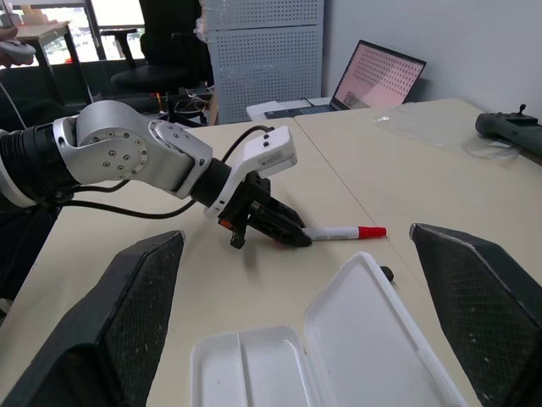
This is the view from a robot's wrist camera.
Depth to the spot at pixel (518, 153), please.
53.8 cm.
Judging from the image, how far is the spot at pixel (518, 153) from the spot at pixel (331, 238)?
38.8 cm.
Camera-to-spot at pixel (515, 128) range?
53.2 cm.
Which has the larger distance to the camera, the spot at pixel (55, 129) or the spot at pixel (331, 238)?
The spot at pixel (331, 238).
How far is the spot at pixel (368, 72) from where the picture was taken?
100.8 cm.
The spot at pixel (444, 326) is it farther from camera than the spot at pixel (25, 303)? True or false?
False.
